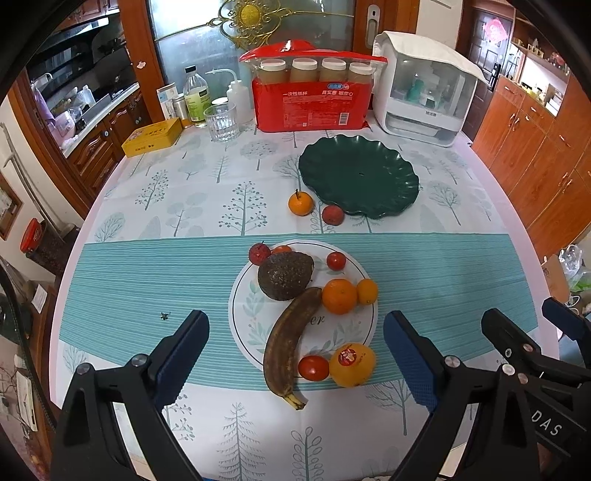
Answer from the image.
- which one is more distant the brown banana at [288, 344] or the white plate at [255, 322]
= white plate
- which one is more distant the yellow tin at [152, 138] or the small kumquat at [368, 291]
= yellow tin
- which one is more distant the empty dark green scalloped plate at [358, 178] or the tomato at [313, 368]
= empty dark green scalloped plate
- which one is more distant the avocado at [284, 276] or the white appliance at [425, 85]
= white appliance
- If I drew a straight line from the white appliance at [425, 85] to the avocado at [284, 276], how long would it be, in metres?
= 0.579
- Is the width of the avocado at [284, 276] above 0.03 meters?
= yes
